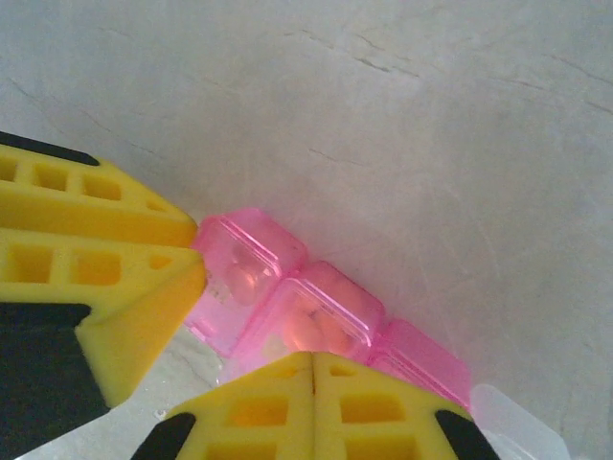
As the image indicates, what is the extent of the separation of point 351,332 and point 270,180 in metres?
0.052

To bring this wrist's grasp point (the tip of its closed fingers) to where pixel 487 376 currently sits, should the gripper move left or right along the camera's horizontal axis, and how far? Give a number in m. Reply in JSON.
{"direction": "right", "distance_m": 0.051}

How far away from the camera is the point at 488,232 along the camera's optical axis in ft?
0.316

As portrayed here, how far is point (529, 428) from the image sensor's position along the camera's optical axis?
10.4cm

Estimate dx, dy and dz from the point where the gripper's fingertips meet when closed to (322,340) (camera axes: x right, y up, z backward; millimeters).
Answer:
(4, 6, -7)

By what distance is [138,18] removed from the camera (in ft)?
0.408

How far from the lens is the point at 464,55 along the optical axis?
0.089 metres

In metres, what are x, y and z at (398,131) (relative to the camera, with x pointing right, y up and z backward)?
(0.026, 0.026, -0.099)

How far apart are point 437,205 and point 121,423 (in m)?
0.183

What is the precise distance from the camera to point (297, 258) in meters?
0.109

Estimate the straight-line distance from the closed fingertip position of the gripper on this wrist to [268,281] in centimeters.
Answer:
2.6

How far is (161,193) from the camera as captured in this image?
13.8 centimetres

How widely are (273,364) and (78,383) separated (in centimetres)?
4.2

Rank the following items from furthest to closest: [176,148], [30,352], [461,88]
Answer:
[176,148], [461,88], [30,352]

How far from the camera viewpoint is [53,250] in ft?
0.262

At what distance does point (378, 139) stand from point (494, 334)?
62 millimetres

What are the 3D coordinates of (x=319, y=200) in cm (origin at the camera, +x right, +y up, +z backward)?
(0.5, 0.9, -11.3)

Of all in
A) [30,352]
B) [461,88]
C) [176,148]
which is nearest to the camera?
[30,352]

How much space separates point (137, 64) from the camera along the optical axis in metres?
0.129

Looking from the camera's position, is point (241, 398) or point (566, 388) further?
point (566, 388)

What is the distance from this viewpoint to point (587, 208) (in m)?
0.086

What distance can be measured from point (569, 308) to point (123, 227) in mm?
117

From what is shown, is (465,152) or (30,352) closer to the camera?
(30,352)

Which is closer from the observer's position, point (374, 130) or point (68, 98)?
point (374, 130)

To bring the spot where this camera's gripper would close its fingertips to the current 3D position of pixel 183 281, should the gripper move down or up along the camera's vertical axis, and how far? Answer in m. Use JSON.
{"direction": "up", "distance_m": 0.022}

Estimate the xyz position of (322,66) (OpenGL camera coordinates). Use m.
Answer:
(0.006, 0.045, -0.103)

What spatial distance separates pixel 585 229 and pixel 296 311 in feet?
0.239
